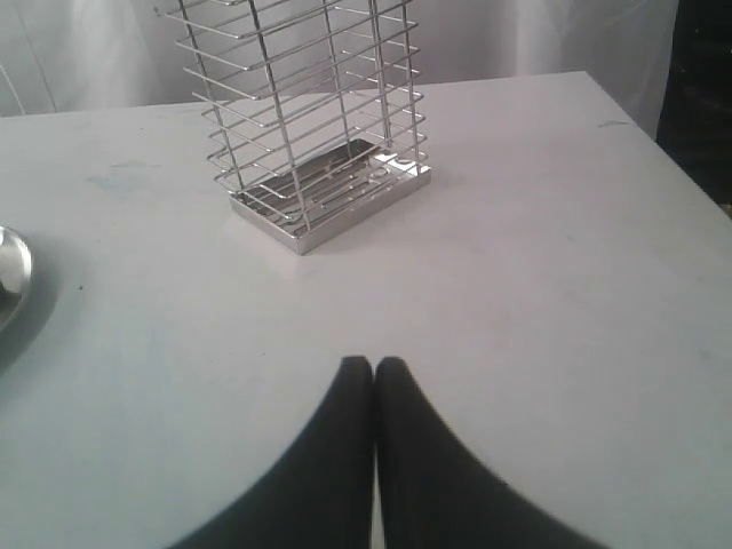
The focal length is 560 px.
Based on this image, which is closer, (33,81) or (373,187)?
(373,187)

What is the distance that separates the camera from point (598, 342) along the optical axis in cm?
35.5

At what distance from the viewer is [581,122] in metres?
0.63

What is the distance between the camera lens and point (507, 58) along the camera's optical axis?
2.647ft

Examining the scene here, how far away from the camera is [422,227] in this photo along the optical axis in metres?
0.48

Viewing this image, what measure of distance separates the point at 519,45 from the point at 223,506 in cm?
72.0

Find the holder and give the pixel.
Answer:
(310, 114)

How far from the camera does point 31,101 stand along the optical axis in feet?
2.68

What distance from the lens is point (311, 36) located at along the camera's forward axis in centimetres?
79.7

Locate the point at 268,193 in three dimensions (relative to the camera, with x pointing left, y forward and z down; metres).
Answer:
(0.090, 0.525, -0.051)

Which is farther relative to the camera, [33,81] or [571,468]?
[33,81]

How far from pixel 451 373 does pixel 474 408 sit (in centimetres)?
2.9

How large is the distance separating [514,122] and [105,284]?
452 mm

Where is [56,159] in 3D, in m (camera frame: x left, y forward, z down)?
(0.347, 0.641, -0.100)

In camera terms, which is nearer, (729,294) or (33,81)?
(729,294)

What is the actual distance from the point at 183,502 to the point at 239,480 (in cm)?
2.8

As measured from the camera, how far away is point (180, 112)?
29.13 inches

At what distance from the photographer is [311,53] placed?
824 millimetres
